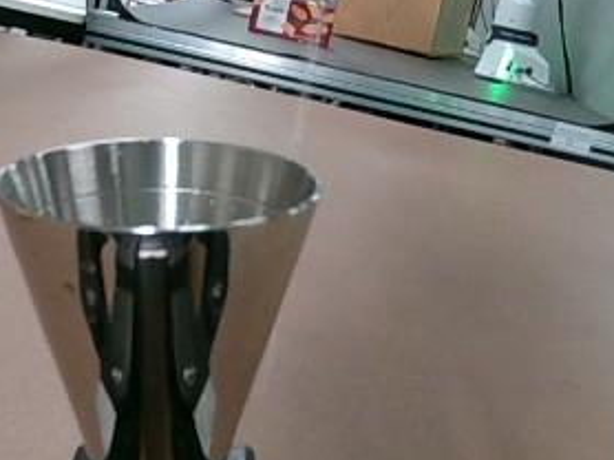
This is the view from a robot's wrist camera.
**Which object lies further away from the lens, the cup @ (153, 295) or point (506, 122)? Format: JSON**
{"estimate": "point (506, 122)"}

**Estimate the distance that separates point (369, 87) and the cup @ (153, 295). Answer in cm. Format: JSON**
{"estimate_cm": 164.0}

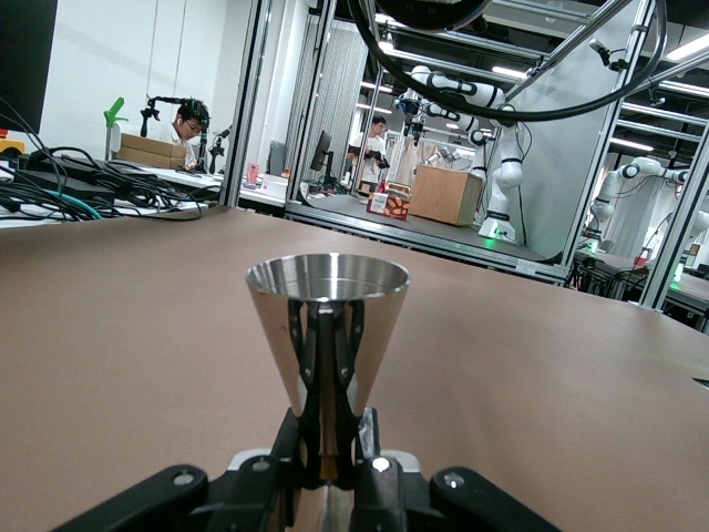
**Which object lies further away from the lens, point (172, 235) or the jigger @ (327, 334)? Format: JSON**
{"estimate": "point (172, 235)"}

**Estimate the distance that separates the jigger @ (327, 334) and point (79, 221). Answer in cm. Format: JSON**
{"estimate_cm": 72.5}

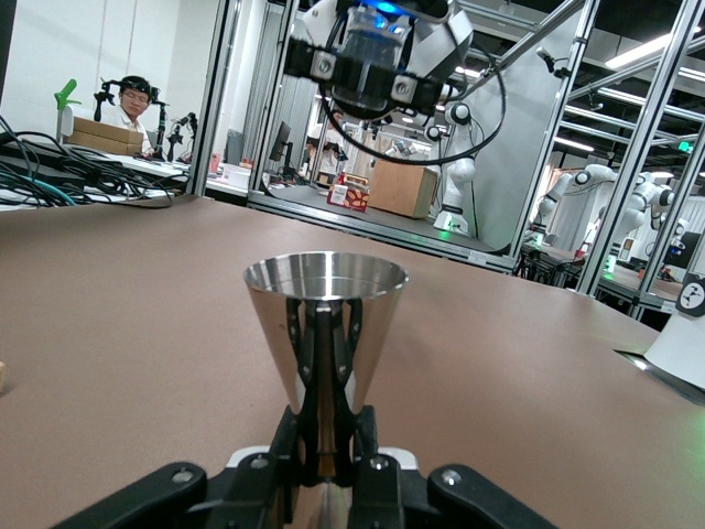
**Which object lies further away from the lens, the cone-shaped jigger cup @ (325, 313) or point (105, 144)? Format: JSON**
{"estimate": "point (105, 144)"}

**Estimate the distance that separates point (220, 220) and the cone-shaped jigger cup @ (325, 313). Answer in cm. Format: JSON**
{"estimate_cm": 90.0}

